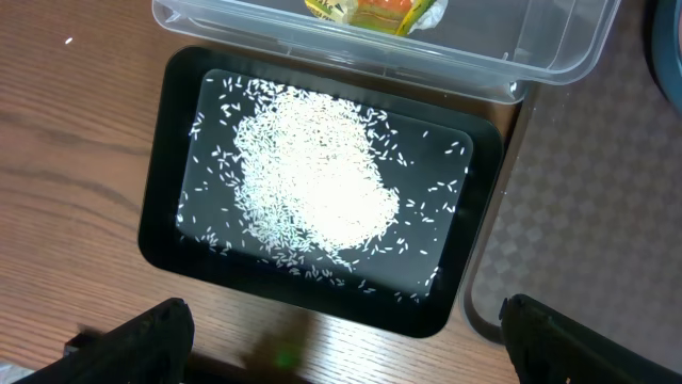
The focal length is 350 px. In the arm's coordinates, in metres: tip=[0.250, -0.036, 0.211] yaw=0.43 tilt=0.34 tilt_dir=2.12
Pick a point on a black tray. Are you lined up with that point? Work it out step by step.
Black tray: pixel (412, 318)
Spot straight below the gripper: (352, 200)
Offset right in the picture: about 0.057 m
Offset up in the picture: about -0.105 m
Picture right, in the arm's axes = (cos(yaw), sin(yaw)) = (cos(0.43), sin(0.43)) = (0.909, 0.417)
Picture up, in the arm's axes = (-sin(yaw), cos(yaw)) = (-0.417, 0.909)
Move = offset right * picture right + offset up * picture up = 0.057 * (0.909, 0.417) + (-0.105) * (-0.417, 0.909) = (0.096, -0.072) m
Target = tip + move = (0.250, -0.036) + (0.096, -0.072) = (0.346, -0.108) m
Distance to move = sqrt(0.096^2 + (-0.072)^2) = 0.120 m
Lined up (within 0.02 m)? 0.120 >= 0.02, so no
